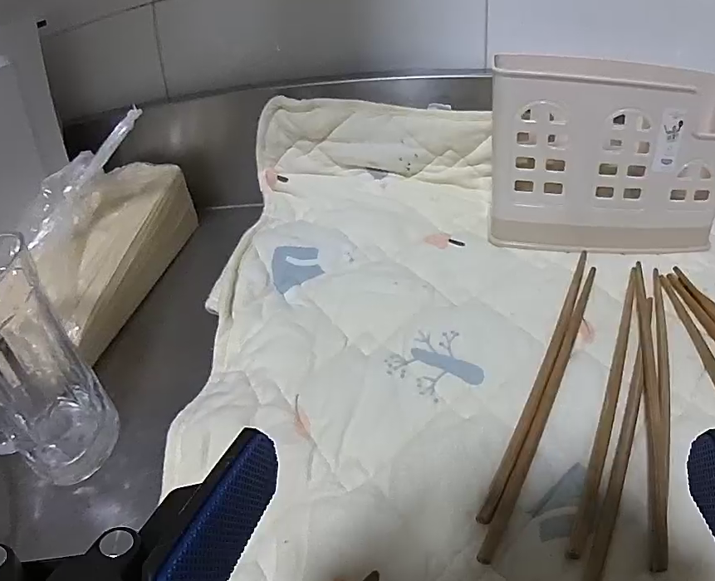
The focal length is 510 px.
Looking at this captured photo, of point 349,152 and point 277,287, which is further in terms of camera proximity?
point 349,152

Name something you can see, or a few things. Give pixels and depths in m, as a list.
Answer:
- quilted mat (395, 285): 0.365 m
- beige utensil holder (607, 165): 0.327 m

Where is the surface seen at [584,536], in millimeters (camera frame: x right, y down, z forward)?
(97, 114, 196)

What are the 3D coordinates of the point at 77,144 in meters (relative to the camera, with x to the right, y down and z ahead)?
(-0.336, -0.163, 0.516)

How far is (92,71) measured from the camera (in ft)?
1.596

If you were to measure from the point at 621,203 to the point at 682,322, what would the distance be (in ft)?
0.341

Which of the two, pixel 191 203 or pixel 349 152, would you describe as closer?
pixel 349 152

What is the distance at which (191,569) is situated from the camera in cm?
7.4

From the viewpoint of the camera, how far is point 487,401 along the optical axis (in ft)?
0.894

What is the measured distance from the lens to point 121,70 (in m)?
0.483

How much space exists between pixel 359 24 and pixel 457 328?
29.7 centimetres

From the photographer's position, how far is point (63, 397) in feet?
0.918

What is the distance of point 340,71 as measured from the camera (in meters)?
0.460

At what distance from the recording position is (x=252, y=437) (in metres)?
0.106

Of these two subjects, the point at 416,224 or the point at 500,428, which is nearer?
the point at 500,428

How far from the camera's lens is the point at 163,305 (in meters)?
0.407

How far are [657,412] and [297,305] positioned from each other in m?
0.243

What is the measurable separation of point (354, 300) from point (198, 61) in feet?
1.024
